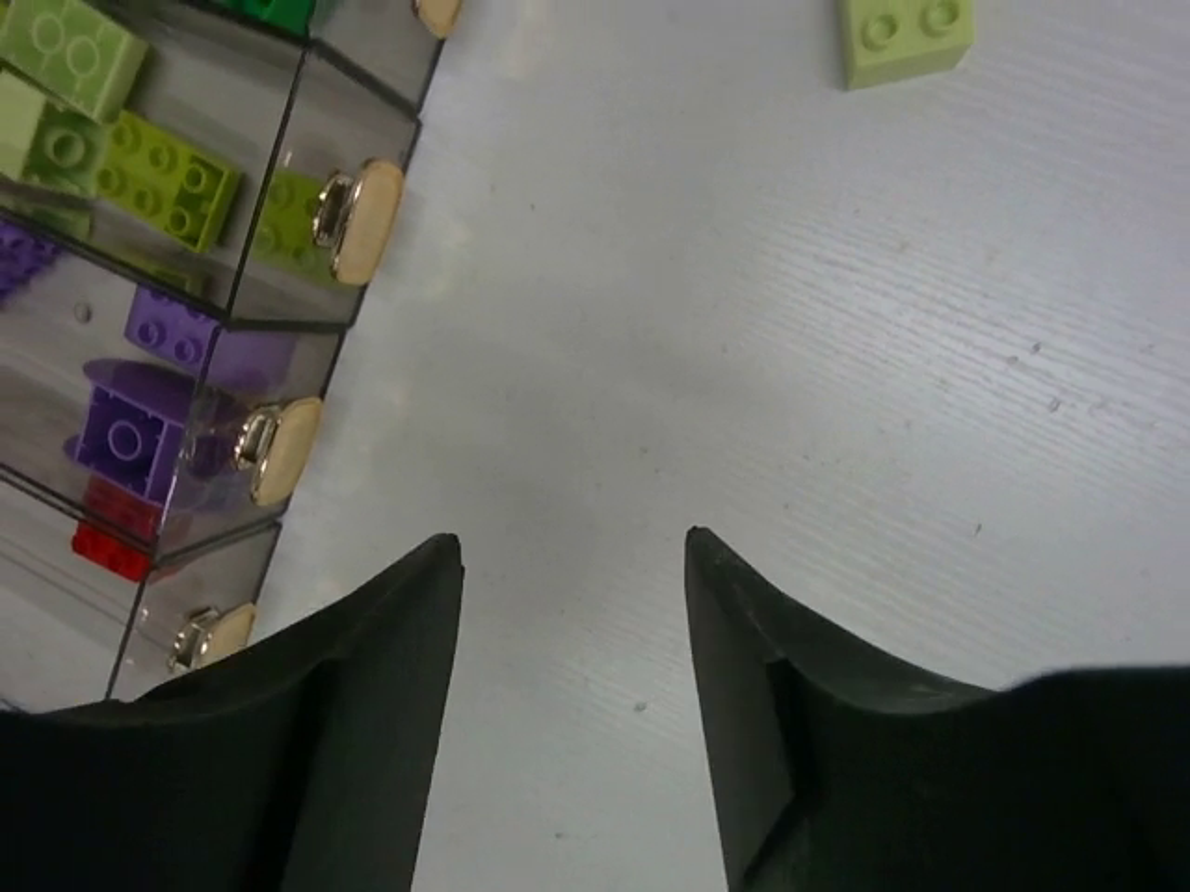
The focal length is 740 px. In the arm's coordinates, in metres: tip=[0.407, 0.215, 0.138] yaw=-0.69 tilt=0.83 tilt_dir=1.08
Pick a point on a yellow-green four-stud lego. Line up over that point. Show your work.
Yellow-green four-stud lego: at (895, 38)
Going straight down, the gripper lands at: (650, 486)
Error right in the image ≈ 0.073 m
Error up in the image ≈ 0.129 m
Image right, in the arm's axes = (cos(yaw), sin(yaw)) = (cos(-0.69), sin(-0.69)) = (0.771, -0.637)
Image up, in the arm's axes = (-sin(yaw), cos(yaw)) = (0.637, 0.771)
Move = error right * image right + error up * image up = 0.073 * (0.771, -0.637) + 0.129 * (0.637, 0.771) = (0.138, 0.053) m
Target = tip + move = (0.407, 0.215) + (0.138, 0.053) = (0.545, 0.268) m
Length of the move = sqrt(0.138^2 + 0.053^2) = 0.148 m
Lined up to begin with (within 0.02 m)? 0.148 >= 0.02, so no
